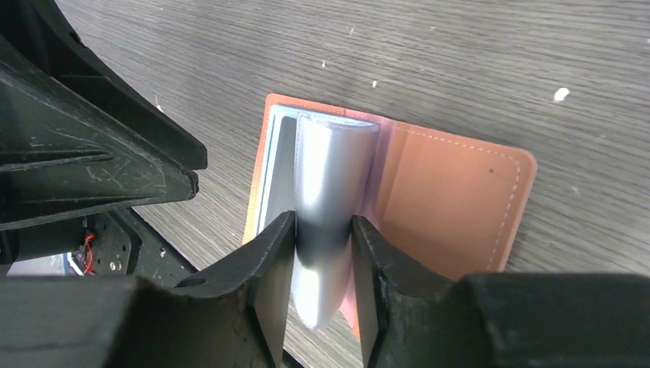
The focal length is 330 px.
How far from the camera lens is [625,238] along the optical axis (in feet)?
0.390

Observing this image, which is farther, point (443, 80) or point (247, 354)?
point (443, 80)

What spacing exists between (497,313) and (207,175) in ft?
0.789

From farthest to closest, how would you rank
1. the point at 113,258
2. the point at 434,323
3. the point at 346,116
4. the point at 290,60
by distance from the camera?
1. the point at 113,258
2. the point at 290,60
3. the point at 346,116
4. the point at 434,323

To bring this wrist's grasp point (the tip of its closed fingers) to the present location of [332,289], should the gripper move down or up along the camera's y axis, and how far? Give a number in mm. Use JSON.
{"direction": "down", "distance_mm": 30}

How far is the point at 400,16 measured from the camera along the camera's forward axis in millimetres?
160

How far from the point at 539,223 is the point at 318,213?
90 mm

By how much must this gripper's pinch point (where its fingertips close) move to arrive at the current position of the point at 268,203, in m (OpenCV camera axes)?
(-0.030, -0.006, 0.040)

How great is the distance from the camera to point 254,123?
218mm

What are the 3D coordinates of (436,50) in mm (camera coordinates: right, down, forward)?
(51, -62, 152)

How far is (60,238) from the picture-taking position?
12.33 inches

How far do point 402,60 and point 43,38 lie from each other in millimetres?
160

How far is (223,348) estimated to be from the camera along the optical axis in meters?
0.058

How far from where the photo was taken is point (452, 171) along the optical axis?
139 mm

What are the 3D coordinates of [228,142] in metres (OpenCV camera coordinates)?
(-0.069, -0.030, 0.232)

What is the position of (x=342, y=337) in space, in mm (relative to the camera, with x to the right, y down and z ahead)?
(9, 87, 188)

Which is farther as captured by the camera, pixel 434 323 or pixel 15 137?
pixel 15 137

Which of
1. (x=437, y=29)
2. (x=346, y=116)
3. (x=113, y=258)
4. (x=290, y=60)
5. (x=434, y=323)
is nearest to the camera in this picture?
(x=434, y=323)

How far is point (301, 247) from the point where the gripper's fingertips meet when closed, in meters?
0.015

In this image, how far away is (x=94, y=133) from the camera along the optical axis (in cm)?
12.9

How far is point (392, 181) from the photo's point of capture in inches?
5.98

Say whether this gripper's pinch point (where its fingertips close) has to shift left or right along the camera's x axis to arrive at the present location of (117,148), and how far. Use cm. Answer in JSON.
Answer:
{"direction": "left", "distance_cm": 8.2}

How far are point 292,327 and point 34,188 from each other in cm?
15.2

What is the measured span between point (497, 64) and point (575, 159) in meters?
0.049

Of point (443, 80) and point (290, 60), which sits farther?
point (290, 60)

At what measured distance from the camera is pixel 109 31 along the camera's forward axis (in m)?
0.320

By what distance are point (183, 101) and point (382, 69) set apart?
168 mm
